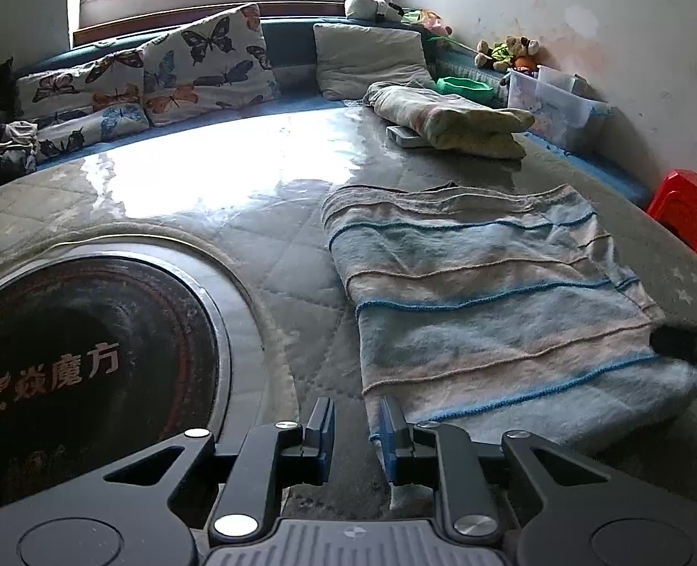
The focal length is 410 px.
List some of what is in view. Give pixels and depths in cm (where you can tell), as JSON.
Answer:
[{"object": "folded pale blanket", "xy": [453, 120], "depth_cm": 42.5}, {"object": "clear bin", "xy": [558, 103]}, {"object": "red stool", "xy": [696, 217], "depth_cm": 96.3}, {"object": "round dark stove inset", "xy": [50, 363], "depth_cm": 19.7}]

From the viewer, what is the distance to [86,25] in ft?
5.46

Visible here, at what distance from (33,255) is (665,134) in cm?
191.1

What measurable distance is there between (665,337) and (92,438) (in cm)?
29.3

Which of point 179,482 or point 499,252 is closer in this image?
point 179,482

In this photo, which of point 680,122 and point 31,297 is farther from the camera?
point 680,122

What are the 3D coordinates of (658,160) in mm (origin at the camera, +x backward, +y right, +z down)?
(-1291, 1272, -536)

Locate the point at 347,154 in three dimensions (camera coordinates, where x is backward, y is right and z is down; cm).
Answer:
(-42.3, -0.1, -13.7)

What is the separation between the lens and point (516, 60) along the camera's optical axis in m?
1.69

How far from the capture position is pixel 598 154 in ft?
5.03

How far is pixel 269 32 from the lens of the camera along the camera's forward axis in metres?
1.67

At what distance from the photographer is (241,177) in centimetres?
36.7

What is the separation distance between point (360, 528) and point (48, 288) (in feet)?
0.96

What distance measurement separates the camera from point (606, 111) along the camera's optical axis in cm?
135.9

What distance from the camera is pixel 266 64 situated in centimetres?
164.7

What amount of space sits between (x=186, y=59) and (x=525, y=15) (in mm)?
1642

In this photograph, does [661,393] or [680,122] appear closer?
[661,393]

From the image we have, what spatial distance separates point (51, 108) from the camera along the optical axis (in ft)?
4.09
